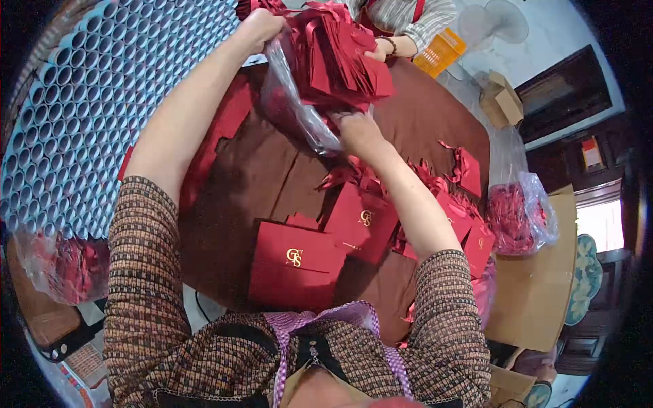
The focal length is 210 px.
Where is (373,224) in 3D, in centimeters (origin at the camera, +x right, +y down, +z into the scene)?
(11.6, 4.6, 42.7)

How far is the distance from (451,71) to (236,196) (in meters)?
2.204

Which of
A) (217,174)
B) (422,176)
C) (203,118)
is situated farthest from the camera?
(422,176)

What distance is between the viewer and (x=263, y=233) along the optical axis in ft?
1.199

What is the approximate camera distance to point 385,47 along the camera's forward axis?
353 mm

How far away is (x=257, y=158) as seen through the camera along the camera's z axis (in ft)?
1.487

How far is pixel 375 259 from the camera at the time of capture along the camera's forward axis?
0.441m

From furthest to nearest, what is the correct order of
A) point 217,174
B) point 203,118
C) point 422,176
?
point 422,176, point 217,174, point 203,118

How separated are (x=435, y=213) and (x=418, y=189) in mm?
47

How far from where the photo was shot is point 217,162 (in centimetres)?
41.7

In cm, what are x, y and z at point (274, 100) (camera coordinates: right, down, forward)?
(-7.9, -19.0, 35.4)

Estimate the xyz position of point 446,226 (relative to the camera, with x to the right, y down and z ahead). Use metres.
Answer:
(0.205, 0.038, 0.286)

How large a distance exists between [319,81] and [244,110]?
26.2 cm

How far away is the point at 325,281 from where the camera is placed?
360mm

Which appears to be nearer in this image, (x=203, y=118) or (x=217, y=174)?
(x=203, y=118)

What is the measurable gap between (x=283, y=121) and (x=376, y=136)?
0.606ft

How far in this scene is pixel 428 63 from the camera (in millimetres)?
1289

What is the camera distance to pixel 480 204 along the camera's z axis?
22.86 inches

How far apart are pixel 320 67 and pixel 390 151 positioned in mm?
170

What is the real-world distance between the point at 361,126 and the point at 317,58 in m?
0.134

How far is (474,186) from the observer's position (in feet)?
1.829

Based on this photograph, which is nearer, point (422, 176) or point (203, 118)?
point (203, 118)
